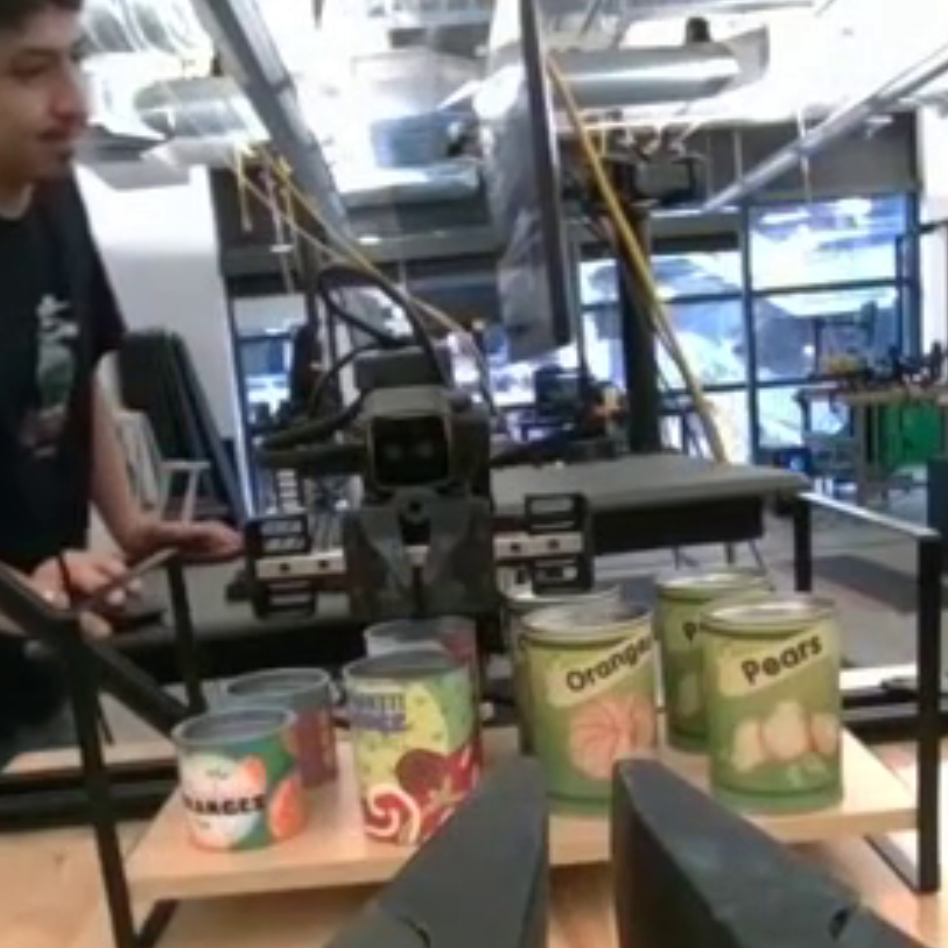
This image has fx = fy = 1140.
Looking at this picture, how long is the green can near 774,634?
10.6 cm.
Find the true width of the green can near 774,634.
6.3 cm.
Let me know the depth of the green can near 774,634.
54.7 cm.
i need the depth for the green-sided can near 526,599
60.5 cm.
